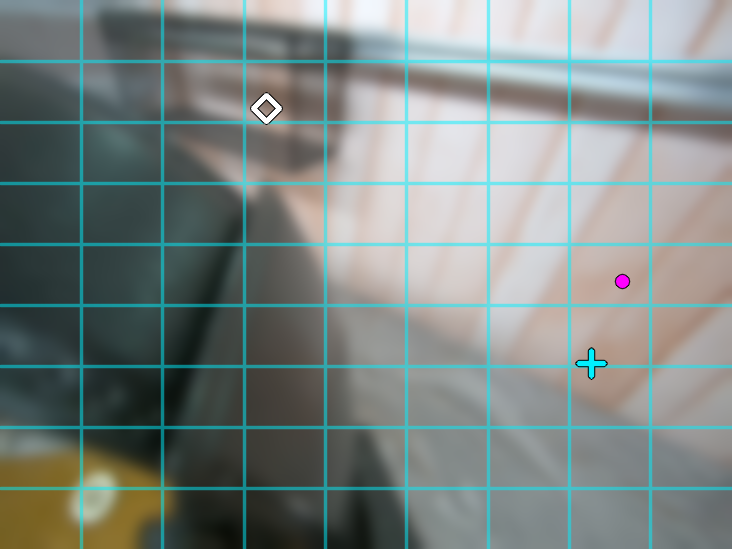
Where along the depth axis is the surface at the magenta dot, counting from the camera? 40.8 cm.
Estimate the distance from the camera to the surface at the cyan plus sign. 46.6 cm.
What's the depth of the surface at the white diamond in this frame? 49.8 cm.
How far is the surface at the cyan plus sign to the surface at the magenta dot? 12.1 cm.
